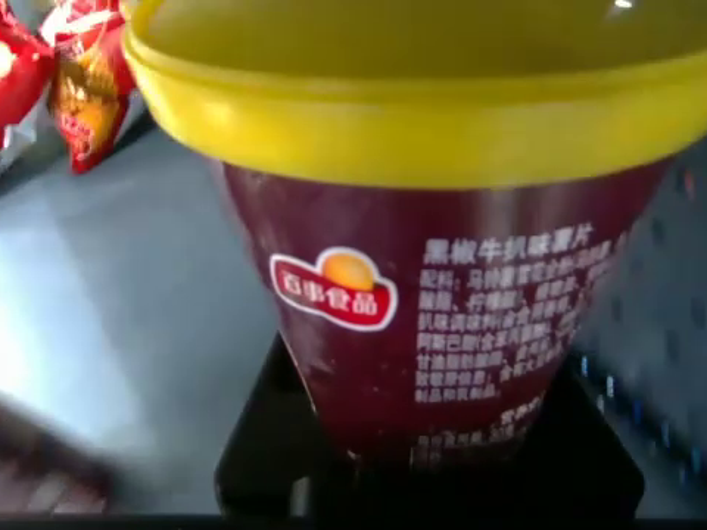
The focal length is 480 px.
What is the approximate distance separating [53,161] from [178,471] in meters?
0.338

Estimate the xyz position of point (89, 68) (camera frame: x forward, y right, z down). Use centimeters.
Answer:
(44.7, -24.2, -18.0)

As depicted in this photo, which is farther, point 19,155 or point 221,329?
point 19,155

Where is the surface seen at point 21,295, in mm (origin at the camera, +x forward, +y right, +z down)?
(356, -242, 22)

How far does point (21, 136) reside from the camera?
0.453m

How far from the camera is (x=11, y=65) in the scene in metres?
0.407

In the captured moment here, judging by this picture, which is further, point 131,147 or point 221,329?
point 131,147

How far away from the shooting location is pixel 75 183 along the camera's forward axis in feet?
1.398

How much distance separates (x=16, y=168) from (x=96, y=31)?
146mm

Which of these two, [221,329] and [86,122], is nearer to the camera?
[221,329]

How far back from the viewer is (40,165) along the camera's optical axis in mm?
450

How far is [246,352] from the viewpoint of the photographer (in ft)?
0.978

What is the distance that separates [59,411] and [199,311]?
98 mm

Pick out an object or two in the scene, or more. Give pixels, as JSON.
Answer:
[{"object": "held can", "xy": [457, 318]}]

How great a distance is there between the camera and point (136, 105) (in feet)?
1.547

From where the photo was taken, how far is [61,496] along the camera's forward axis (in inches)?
9.61

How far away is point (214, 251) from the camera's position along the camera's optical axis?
1.161 feet

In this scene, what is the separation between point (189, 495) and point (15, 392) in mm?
144
